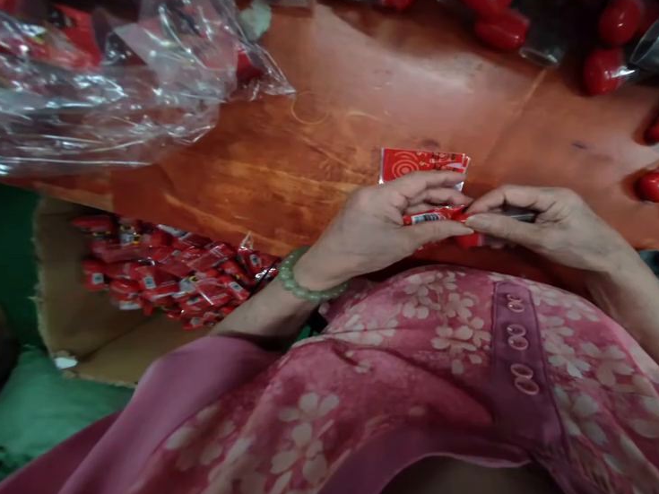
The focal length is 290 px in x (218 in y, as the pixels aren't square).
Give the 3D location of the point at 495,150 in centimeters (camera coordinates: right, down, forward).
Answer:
(13.9, -11.0, 21.2)

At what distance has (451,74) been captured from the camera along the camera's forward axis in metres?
0.20

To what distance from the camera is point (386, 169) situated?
0.782ft

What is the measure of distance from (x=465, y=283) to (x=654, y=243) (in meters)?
0.21

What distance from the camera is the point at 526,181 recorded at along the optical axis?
21.6cm

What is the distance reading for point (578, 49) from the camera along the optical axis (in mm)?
154

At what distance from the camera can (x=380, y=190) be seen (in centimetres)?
17.9

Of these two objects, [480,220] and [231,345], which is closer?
[480,220]

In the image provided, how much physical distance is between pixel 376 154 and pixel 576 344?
0.799 ft

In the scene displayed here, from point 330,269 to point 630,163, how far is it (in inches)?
11.13

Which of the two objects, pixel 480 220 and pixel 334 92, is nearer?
pixel 480 220

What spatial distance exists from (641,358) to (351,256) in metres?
0.23

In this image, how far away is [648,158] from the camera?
0.586 feet

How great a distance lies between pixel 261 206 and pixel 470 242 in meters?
0.20

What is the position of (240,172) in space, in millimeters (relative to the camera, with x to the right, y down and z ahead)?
(-72, -87, 283)

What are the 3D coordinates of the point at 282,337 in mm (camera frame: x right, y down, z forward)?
(-36, 104, 284)

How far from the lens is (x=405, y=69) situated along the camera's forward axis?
20.5 centimetres

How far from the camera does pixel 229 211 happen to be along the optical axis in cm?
30.7

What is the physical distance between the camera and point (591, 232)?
0.15 meters

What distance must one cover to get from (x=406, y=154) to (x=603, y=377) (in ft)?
0.80
